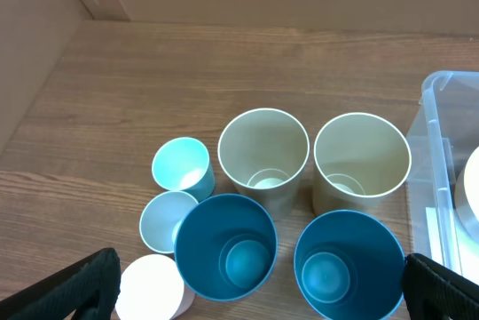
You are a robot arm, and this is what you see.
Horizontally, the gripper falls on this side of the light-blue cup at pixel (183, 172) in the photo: right
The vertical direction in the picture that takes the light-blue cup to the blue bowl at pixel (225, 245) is down.
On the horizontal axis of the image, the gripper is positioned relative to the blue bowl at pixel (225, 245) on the right.
